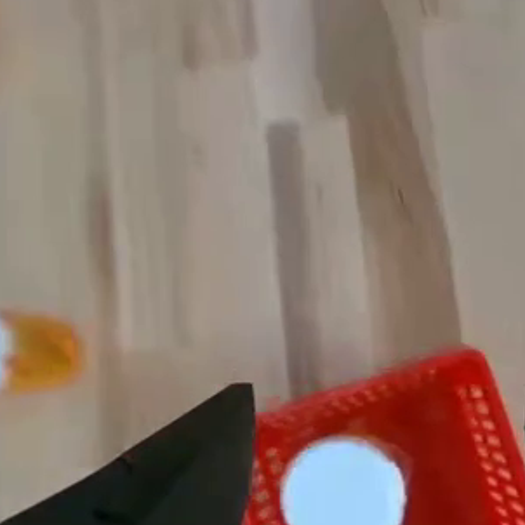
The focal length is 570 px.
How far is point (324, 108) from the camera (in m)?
0.300
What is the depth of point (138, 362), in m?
0.294
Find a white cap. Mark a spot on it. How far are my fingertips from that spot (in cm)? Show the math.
Where the fingertips would meet: at (400, 404), depth ≈ 10.9 cm
White cap: at (345, 482), depth ≈ 20.7 cm
Forward = object depth − fingertip depth = 20.7 − 10.9 = 9.8 cm
Right of the fingertips ≈ -1.1 cm
Down from the fingertips ≈ 4.5 cm
Distance = √(forward² + right² + down²) = √(9.8² + (-1.1)² + 4.5²) = 10.8 cm
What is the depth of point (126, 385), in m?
0.294
